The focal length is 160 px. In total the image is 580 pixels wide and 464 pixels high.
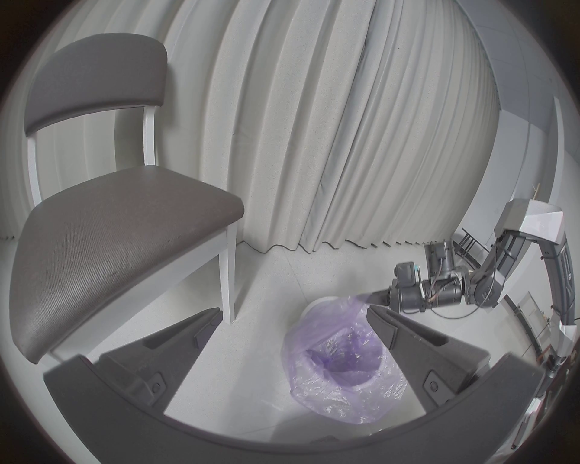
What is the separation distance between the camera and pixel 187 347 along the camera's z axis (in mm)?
56

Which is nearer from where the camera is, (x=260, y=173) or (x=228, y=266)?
(x=228, y=266)

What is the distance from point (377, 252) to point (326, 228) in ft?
2.00

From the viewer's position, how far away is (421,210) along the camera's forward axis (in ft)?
3.78

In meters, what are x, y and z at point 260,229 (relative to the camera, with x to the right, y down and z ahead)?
(-0.136, -0.017, 0.732)

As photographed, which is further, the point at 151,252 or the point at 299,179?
the point at 299,179

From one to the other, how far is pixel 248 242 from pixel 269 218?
0.712ft

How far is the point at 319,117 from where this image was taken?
20.89 inches

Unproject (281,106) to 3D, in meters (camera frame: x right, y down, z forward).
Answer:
(-0.031, -0.456, 0.468)

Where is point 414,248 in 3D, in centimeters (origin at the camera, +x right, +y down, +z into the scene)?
(136.2, 16.5, 143.5)

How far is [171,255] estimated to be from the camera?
0.15m

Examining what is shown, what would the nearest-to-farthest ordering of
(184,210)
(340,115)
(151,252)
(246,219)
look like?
1. (151,252)
2. (184,210)
3. (340,115)
4. (246,219)

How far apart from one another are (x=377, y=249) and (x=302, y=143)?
100.8 cm

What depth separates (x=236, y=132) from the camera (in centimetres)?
45.4

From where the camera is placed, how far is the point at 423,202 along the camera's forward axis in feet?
3.60

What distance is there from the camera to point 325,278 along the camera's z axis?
30.78 inches

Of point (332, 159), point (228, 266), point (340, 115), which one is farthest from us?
point (332, 159)

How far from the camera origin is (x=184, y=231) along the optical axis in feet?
0.53

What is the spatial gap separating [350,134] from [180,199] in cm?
64.2

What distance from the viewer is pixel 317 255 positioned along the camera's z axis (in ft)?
3.03

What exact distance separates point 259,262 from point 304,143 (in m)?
0.58

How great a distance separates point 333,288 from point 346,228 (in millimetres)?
381
